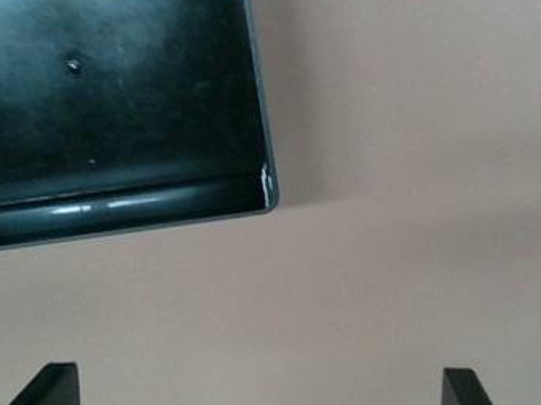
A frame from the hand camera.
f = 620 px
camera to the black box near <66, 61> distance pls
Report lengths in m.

0.525 m

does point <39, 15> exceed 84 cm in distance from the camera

no

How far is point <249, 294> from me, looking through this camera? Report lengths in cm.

58.4 cm

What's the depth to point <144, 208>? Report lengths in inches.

21.2 in

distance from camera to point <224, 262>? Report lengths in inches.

22.7 in

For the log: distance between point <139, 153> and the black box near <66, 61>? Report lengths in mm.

99 mm

